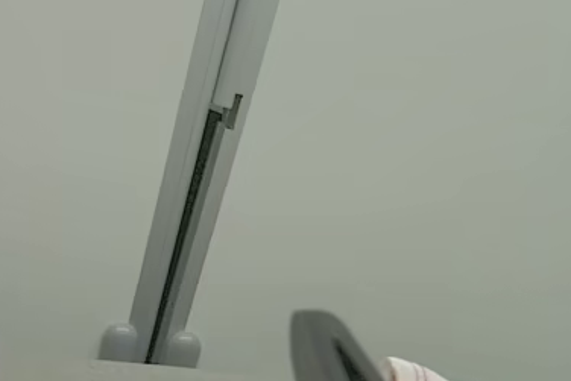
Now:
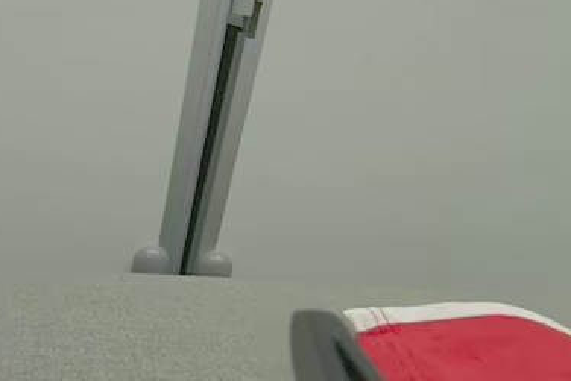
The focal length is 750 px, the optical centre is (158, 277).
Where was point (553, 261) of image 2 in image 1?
[514, 358]
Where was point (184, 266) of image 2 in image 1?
[151, 353]
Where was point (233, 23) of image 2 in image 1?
[214, 109]
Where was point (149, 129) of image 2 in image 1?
[126, 210]
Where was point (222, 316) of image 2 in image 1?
out of view
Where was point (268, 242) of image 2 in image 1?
[237, 325]
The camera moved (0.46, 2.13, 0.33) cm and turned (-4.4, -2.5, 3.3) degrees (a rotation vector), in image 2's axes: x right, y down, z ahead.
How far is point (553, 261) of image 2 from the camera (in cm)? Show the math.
Match in image 1: (514, 358)
Lens distortion: small
Without the rotation = (514, 358) rotated by (4.4, 2.5, -3.3) degrees = (556, 279)
Parallax in y = 279 - 261 = 18 px
Pixels from centre = 279 - 277 = 2 px
Depth = (focal length * move down - pixels from centre * move ahead) / parallax = (750 * 2.13 - 2 * 0.33) / 18 = (1597.5 - 0.66) / 18 = 1596.84 / 18 = 88.7 cm
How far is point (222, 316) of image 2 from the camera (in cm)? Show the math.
Match in image 1: out of view, so can't triangulate
Depth ~ 41.9 cm
